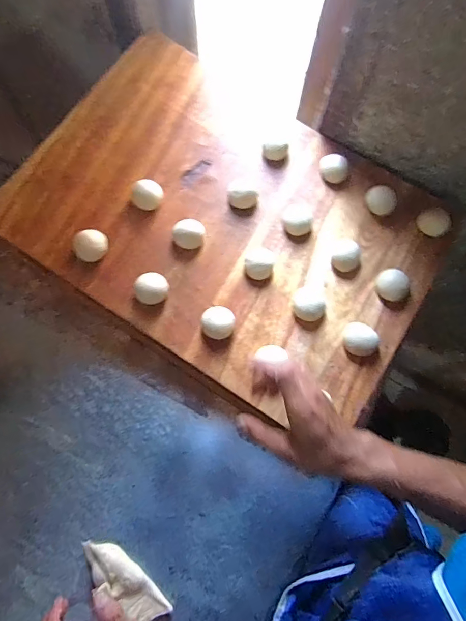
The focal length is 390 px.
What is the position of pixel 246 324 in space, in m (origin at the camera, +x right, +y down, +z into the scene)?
(0.020, 0.019, 0.542)

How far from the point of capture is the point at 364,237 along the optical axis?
58.1cm

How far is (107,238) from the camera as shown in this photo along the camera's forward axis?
1.835ft

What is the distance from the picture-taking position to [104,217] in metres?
0.580

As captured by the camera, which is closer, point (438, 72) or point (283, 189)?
point (438, 72)

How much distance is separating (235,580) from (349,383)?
0.944 feet

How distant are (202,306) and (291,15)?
1.613 feet

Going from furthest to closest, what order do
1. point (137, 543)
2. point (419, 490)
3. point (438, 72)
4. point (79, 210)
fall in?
point (79, 210) > point (137, 543) > point (438, 72) > point (419, 490)

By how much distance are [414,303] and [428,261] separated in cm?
7.7

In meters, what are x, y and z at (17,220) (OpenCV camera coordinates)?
(-0.306, -0.128, 0.569)

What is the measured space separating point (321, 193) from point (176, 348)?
326mm

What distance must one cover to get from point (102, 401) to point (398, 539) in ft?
1.334

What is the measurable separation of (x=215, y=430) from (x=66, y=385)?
0.213 meters

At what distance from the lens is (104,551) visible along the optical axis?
49.7cm

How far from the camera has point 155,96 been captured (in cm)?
63.8

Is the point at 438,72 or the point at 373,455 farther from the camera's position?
the point at 438,72

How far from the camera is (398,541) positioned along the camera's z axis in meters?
0.441

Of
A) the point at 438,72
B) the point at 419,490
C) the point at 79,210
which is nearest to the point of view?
the point at 419,490

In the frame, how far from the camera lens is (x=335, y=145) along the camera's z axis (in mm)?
640

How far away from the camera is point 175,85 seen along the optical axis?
0.643 m

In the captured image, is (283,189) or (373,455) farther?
(283,189)

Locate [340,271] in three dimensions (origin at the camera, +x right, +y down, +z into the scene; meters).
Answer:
(0.157, -0.057, 0.556)

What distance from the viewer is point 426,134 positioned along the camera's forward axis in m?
0.542
